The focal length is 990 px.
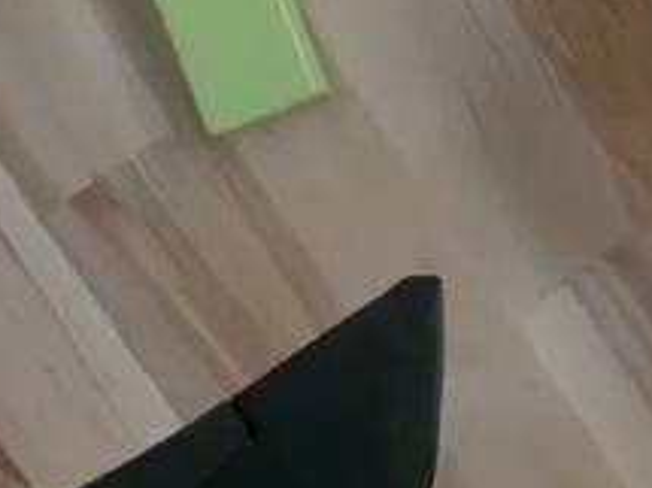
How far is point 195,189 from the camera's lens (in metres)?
0.267

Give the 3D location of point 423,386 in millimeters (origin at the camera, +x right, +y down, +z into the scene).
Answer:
(9, 13, 95)

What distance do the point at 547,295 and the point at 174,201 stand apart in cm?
9.9

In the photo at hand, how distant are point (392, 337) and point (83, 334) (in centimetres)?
20.2

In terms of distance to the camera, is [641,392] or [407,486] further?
[641,392]

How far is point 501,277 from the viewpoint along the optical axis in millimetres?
252

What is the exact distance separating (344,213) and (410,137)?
1.03 inches

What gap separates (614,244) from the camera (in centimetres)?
24.3

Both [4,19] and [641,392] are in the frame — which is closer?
[641,392]

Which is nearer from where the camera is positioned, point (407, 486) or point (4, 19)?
point (407, 486)

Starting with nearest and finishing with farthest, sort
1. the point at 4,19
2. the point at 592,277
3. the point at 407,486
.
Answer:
the point at 407,486 → the point at 592,277 → the point at 4,19

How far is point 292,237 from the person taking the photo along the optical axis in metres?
0.263

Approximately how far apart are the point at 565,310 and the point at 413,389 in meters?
0.167

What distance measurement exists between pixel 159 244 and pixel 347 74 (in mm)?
66

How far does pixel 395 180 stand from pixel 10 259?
4.06 inches

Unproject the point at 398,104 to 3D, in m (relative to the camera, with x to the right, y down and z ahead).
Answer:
(0.019, -0.035, 0.250)

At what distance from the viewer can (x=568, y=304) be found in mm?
249

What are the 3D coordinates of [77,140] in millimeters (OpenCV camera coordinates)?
(-62, -27, 272)

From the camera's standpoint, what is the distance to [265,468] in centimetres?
6.9

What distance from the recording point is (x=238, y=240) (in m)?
0.266

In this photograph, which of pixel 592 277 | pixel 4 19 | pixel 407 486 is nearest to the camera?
pixel 407 486

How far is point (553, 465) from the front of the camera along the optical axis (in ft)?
0.843

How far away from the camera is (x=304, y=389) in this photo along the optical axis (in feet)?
0.266
